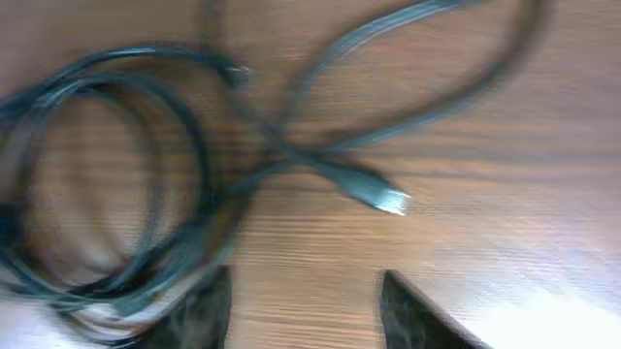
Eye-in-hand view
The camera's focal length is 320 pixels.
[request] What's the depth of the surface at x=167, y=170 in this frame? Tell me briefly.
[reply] It's roughly 18.5 cm from the lens.
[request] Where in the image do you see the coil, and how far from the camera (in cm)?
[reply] x=107, y=174, 19.3 cm
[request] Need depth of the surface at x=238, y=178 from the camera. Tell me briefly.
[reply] Approximately 17.5 cm.
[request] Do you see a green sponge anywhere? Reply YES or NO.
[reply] NO.
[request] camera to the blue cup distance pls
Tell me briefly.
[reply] This photo doesn't show any blue cup.
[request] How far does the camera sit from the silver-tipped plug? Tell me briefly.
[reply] Maybe 15.6 cm.
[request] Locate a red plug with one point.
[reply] This image doesn't seem to have a red plug in it.
